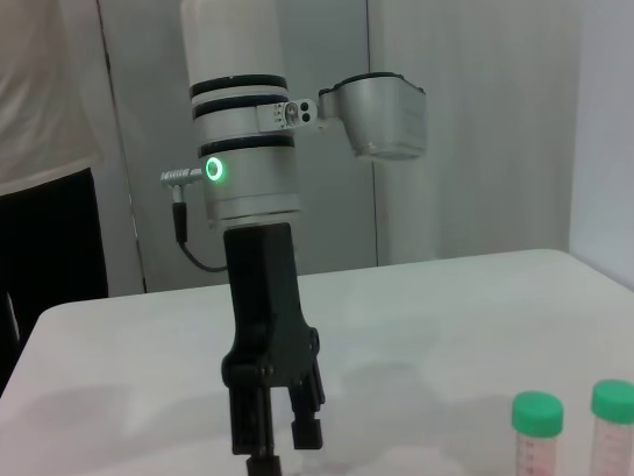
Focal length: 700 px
Input: For this image, determine the depth of the spot at pixel [515, 164].
Options: 4691 mm | 2383 mm | 9235 mm | 1211 mm
Output: 1211 mm
Input: How far back from the lens is the spot at pixel [157, 52]?
Options: 3897 mm | 1949 mm | 15573 mm | 7790 mm
Output: 1949 mm
Input: In terms of distance from the camera, does the spot at pixel [271, 64] exceed the spot at pixel [325, 449]?
Options: No | Yes
Output: No
